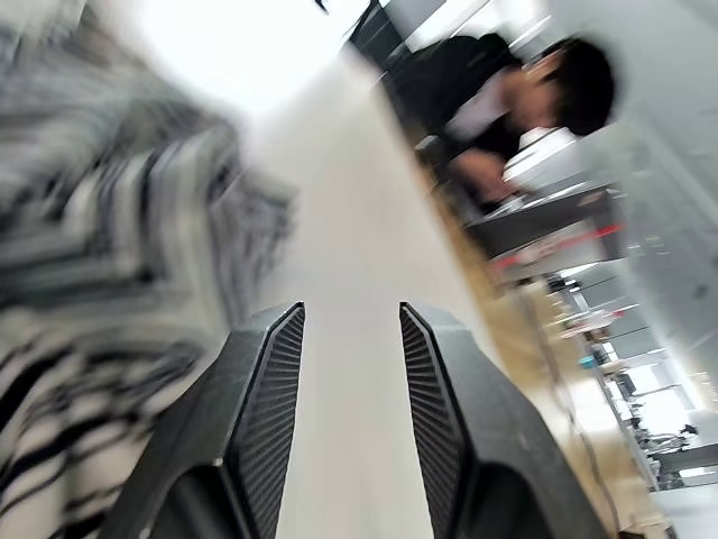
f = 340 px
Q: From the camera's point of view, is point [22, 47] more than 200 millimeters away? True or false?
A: False.
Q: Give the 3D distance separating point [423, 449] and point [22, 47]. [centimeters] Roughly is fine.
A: 18 centimeters.
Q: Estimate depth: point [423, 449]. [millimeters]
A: 75 millimeters.
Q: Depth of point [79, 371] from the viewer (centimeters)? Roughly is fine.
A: 9 centimeters.
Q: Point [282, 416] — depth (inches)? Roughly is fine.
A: 3 inches.
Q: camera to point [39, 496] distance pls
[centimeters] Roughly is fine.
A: 8 centimeters.
